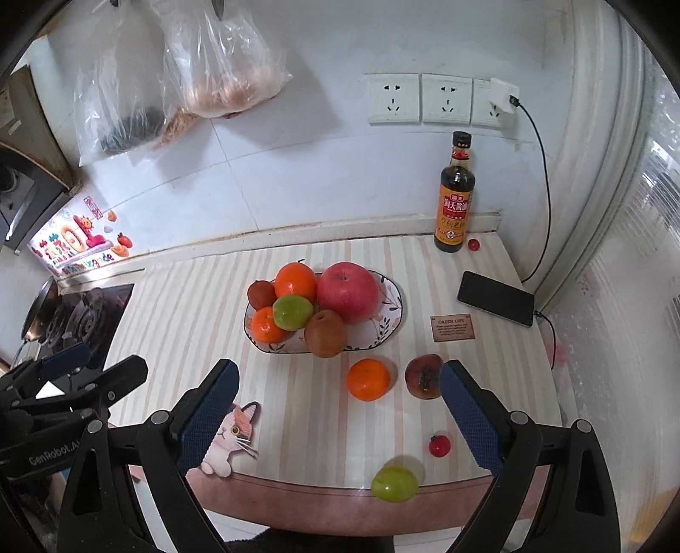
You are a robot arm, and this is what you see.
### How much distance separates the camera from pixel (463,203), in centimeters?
The camera is 41.1 centimeters from pixel (463,203).

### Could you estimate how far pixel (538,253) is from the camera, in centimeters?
Roughly 41.5 centimeters.

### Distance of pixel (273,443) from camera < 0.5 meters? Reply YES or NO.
YES

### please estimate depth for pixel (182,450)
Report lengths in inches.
About 2.4 inches.

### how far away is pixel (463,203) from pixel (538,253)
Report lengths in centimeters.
Straight line: 19.8 centimeters.

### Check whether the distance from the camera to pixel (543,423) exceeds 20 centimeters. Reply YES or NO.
YES

